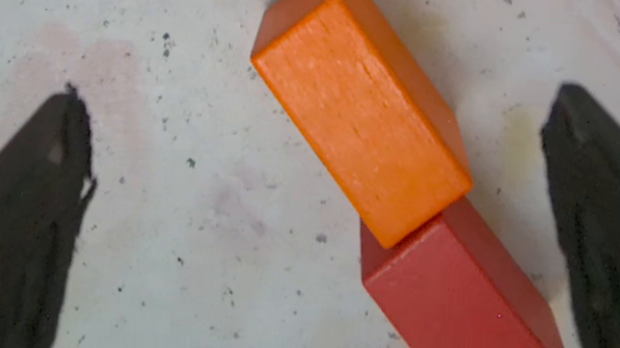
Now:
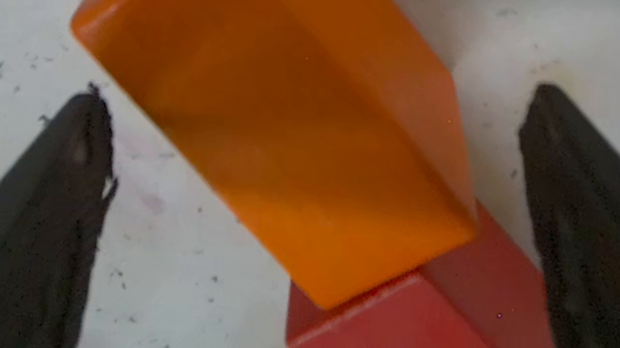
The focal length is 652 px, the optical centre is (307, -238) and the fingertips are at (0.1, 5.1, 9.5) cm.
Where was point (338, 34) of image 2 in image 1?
[392, 64]
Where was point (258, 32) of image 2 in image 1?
[352, 59]
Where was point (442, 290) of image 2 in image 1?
[456, 236]
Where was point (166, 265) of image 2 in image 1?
[264, 282]
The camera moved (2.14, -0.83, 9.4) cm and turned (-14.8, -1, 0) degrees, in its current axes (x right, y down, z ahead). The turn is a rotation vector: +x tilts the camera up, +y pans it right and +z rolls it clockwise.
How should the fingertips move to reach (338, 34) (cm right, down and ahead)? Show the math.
In image 1: (392, 64)
Lens distortion: small, but non-square pixels can throw off triangulation
Estimated depth ≈ 9.4 cm
Right of the camera ≈ 0.4 cm
Down from the camera ≈ 3.7 cm
From the fingertips = (right, down, depth) − fingertips = (0.4, 3.7, 9.4) − (0.1, 5.1, 9.5) = (0.3, -1.4, -0.1) cm
Between the fingers? maybe
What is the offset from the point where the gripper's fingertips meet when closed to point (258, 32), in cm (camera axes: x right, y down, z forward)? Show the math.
In image 1: (352, 59)
Lens distortion: small, but non-square pixels can throw off triangulation
Estimated depth ≈ 8.9 cm
Right of the camera ≈ -0.7 cm
Down from the camera ≈ 3.4 cm
From the fingertips = (right, down, depth) − fingertips = (-0.7, 3.4, 8.9) − (0.1, 5.1, 9.5) = (-0.8, -1.7, -0.6) cm
Between the fingers? maybe
